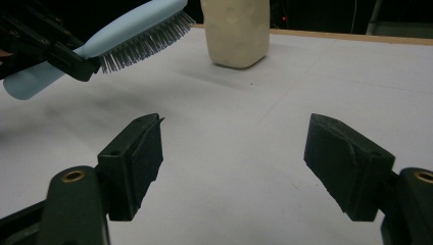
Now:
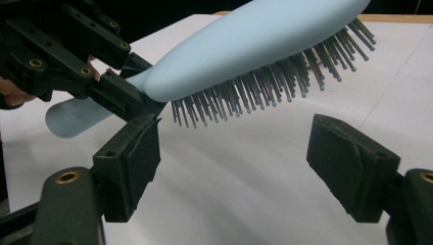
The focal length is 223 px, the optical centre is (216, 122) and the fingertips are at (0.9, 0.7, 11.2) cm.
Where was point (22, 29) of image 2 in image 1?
[3, 14]
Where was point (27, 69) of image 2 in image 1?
[9, 35]
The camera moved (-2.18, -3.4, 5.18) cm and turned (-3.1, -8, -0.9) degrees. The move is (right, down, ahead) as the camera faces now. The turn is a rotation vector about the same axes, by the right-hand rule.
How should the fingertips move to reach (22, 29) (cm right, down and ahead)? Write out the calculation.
Same point in image 1: (3, 14)
Lens distortion: small
With the camera's turn undone = (3, 14) rotated by (3.1, 8, 0.9) degrees = (53, 9)
Disparity in x = 53 - 22 = 31 px
Pixels from centre = 53 - 216 = -163 px
Depth = (focal length * move right - pixels from centre * move ahead) / disparity = (223 * (-2.18) - (-163) * 5.18) / 31 = (-486.14 - (-844.34)) / 31 = 358.2 / 31 = 11.6 cm
Right of the camera = (x - centre x) * depth / focal length = (22 - 216) * 11.6 / 223 = -10.1 cm
Down from the camera = (y - centre y) * depth / focal length = (29 - 122) * 11.6 / 223 = -4.8 cm
Offset = (right, down, depth) - fingertips = (-10.1, -4.8, 11.6) - (0.9, 0.7, 11.2) = (-11.0, -5.5, 0.4) cm
Between the fingers? no
